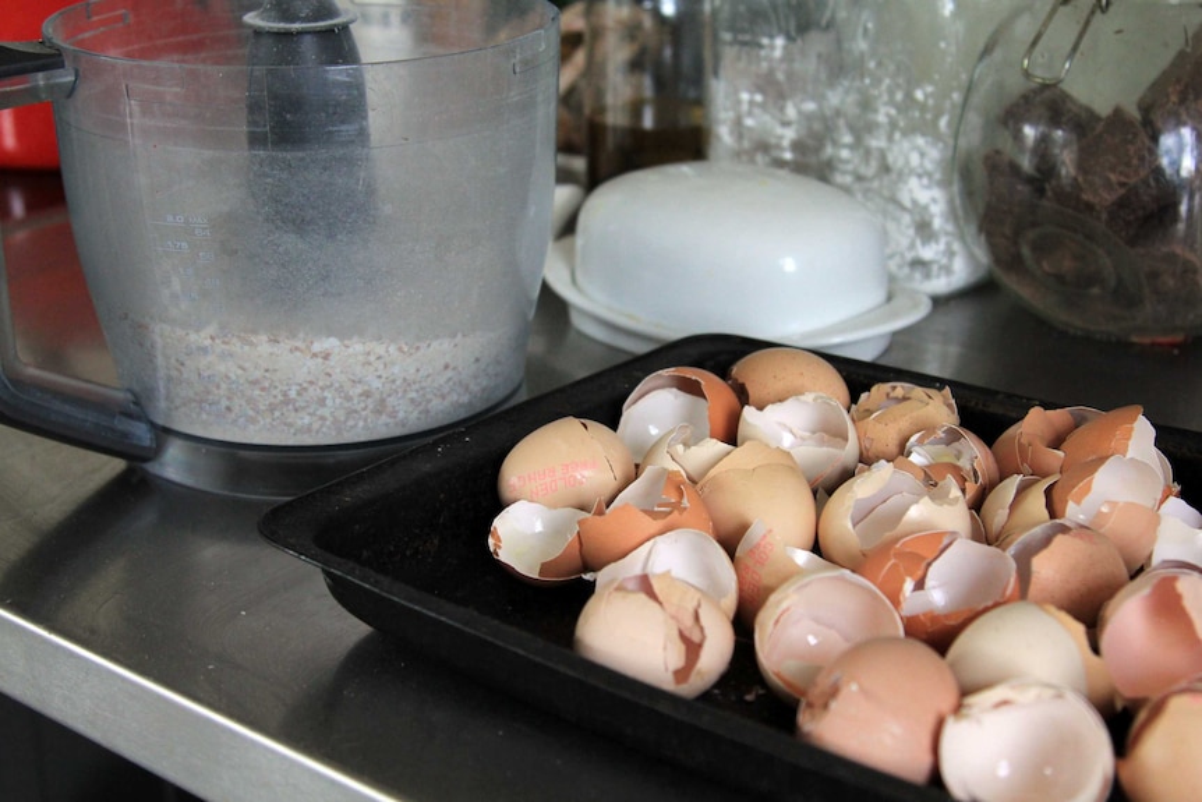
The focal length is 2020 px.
farther of the point at (1180, 163) and the point at (794, 520): point at (1180, 163)
the cracked eggshell at (1029, 652) camera range (cm): 56.3
the eggshell at (881, 706) range from camera (cm): 54.3
depth reading for the point at (191, 650) (cm): 65.0
depth reading for the point at (431, 123) (cm): 71.3
measured distance the cracked eggshell at (1029, 652) to the eggshell at (881, 706) (cm): 5.0
d(the point at (431, 123), the point at (191, 650)) (cm): 20.2
